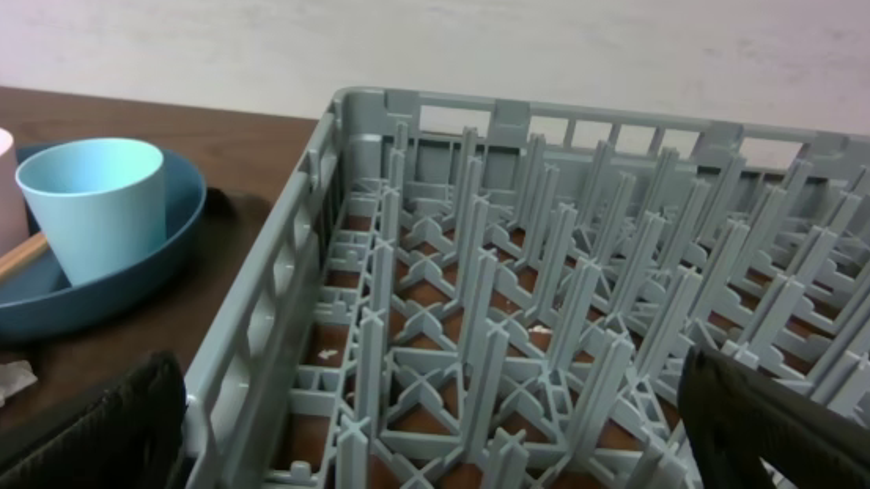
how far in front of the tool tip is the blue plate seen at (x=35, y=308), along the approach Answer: 0.142 meters
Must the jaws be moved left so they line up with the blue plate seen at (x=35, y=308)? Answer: yep
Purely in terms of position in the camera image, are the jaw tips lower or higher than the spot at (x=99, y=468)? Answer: higher
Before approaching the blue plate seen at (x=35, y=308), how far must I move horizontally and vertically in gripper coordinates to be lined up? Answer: 0.200 meters left, 0.087 meters down
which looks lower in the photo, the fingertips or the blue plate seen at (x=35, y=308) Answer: the fingertips
